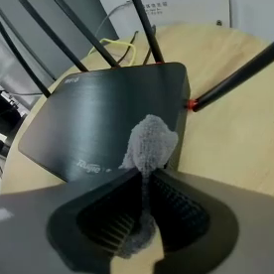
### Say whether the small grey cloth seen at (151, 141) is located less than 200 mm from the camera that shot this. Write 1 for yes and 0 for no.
1

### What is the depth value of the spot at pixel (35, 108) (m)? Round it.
0.36 m.

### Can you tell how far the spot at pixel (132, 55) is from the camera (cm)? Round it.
30 cm.

